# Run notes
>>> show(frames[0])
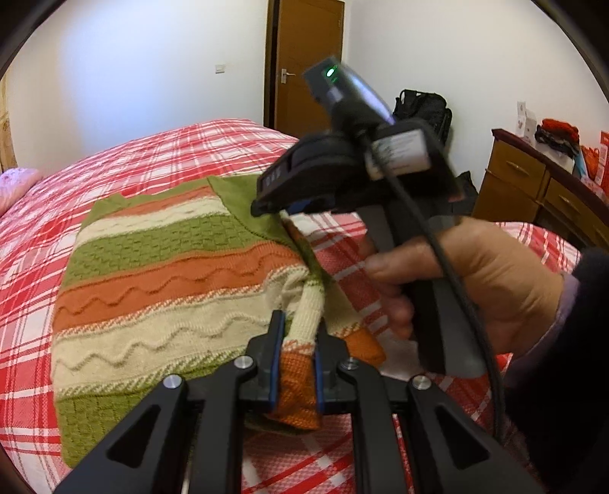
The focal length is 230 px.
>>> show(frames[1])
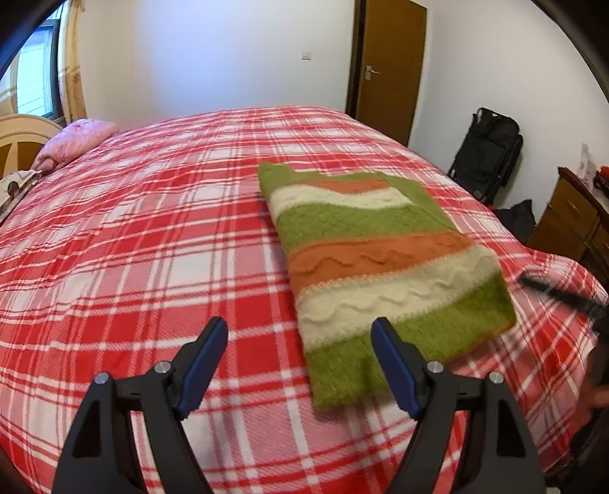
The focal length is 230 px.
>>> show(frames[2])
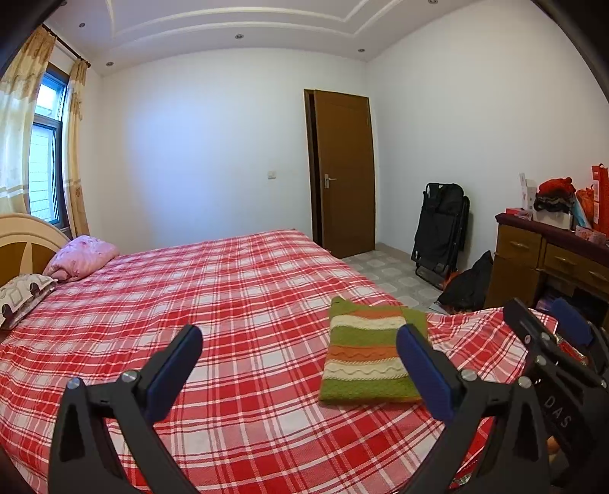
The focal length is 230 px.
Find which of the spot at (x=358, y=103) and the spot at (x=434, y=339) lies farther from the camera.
spot at (x=358, y=103)
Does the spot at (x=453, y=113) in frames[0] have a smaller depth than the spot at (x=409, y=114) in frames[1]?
yes
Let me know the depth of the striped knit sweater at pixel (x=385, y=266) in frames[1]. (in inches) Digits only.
6.8
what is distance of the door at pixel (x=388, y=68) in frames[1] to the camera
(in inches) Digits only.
62.9
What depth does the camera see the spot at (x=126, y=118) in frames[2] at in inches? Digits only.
64.0
